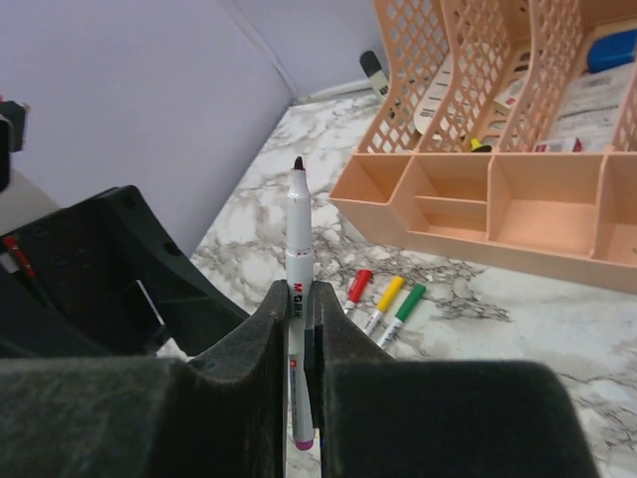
**Identify the one closer to the camera: the spot at 547,312 or the spot at 76,336.**
the spot at 76,336

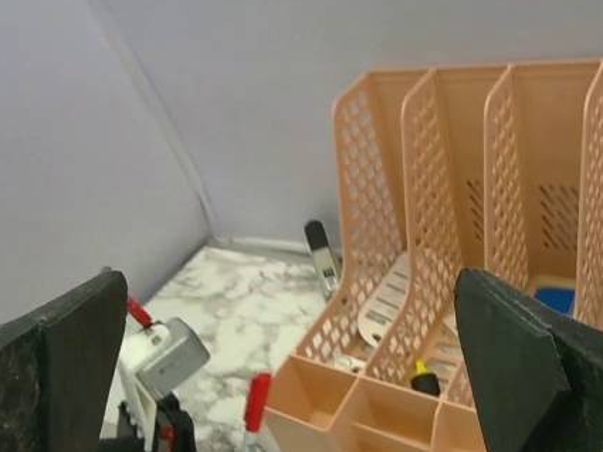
**Identify the one closer to the camera: the spot at 292,237 or the spot at 542,386.**
the spot at 542,386

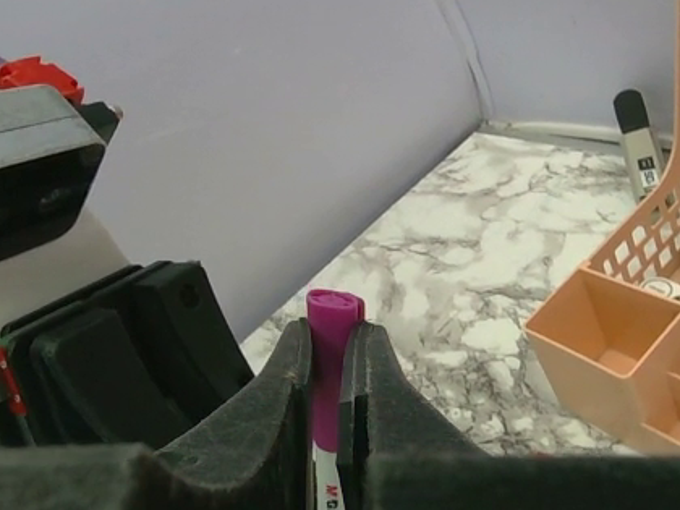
**Identify the one closer to the camera: the spot at 156,318 or the spot at 10,361.**
the spot at 10,361

